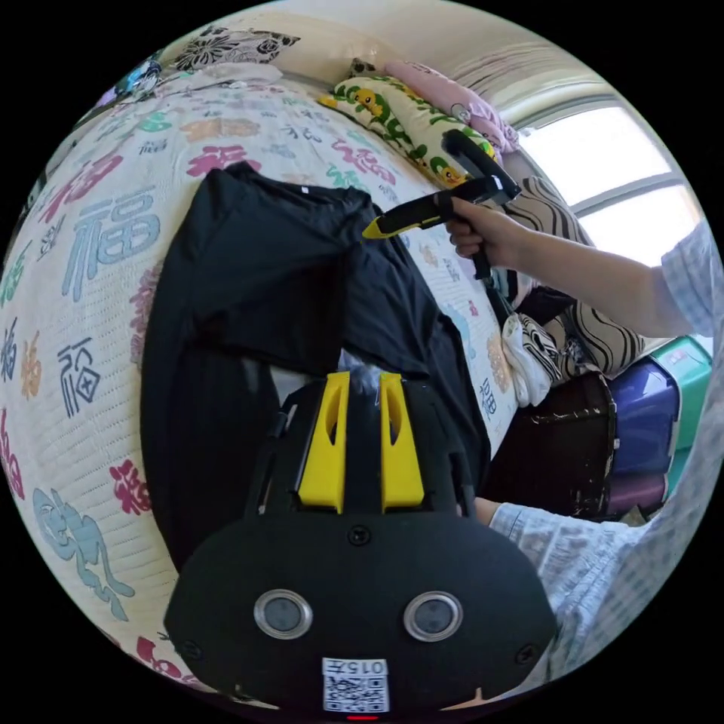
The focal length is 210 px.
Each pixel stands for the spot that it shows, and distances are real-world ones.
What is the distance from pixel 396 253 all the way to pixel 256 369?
0.938 ft

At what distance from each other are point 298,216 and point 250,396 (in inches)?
9.39

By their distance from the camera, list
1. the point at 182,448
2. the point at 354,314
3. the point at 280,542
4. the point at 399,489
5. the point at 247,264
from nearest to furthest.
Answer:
the point at 280,542 → the point at 399,489 → the point at 182,448 → the point at 247,264 → the point at 354,314

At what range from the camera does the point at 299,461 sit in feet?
0.232

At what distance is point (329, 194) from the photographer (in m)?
0.269

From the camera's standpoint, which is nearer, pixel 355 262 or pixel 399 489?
pixel 399 489

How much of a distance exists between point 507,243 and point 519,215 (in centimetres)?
91.1

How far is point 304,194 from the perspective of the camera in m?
0.243

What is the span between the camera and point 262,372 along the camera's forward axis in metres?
0.175

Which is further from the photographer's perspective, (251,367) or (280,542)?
(251,367)

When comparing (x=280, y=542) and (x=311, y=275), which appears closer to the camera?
(x=280, y=542)

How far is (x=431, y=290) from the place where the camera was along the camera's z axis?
0.370m

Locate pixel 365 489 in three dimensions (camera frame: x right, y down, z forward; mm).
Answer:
(1, 126, 203)

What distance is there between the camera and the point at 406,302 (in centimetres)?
30.2

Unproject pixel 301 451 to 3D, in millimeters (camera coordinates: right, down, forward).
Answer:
(-24, 31, 74)

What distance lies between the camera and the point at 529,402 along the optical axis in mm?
611

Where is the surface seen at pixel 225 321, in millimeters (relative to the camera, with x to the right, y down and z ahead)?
(-124, -43, 162)

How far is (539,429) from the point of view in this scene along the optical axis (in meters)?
0.634

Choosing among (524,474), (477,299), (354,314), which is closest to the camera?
(354,314)

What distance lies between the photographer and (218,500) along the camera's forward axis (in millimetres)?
128

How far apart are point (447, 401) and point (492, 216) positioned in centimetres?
26.4

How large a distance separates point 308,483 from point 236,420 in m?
0.125

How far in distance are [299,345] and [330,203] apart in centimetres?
24.1
